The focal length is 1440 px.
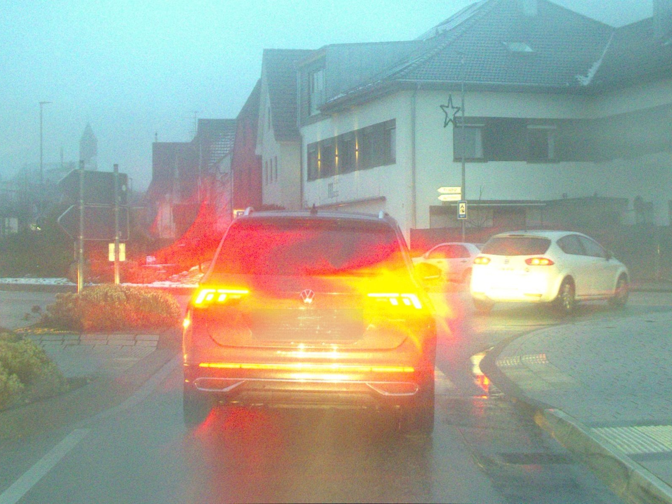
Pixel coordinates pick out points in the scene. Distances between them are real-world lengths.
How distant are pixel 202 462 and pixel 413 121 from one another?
152 feet

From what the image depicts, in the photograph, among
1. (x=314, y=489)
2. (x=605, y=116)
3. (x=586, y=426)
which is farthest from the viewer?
(x=605, y=116)

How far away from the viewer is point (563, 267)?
2442 cm

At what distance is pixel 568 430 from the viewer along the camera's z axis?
34.7 feet

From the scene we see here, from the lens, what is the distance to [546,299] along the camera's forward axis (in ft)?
79.6

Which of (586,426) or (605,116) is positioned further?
(605,116)

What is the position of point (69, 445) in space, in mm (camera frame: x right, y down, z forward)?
(-1813, 1311, 9819)

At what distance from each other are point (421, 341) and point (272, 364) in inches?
39.5

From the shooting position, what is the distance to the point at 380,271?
31.4ft

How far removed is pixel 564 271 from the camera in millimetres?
24423

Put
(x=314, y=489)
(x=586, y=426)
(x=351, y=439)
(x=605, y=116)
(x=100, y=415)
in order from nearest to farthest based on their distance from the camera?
(x=314, y=489) < (x=351, y=439) < (x=586, y=426) < (x=100, y=415) < (x=605, y=116)

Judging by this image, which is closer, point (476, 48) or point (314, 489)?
point (314, 489)

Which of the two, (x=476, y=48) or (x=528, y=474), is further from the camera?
(x=476, y=48)

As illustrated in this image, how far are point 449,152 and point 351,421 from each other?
45.7 metres

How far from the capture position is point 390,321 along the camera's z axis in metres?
9.57

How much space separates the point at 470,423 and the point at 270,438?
2410 millimetres

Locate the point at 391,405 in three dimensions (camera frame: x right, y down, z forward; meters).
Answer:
(0.36, 1.01, 9.48)

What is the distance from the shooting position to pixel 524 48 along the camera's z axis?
57929 millimetres

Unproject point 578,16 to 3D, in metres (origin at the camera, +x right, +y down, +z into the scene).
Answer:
(10.50, -10.13, 62.24)

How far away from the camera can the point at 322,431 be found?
943cm

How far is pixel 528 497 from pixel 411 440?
142 cm

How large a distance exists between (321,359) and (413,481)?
1.07 metres

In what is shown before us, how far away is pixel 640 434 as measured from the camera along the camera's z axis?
9759mm
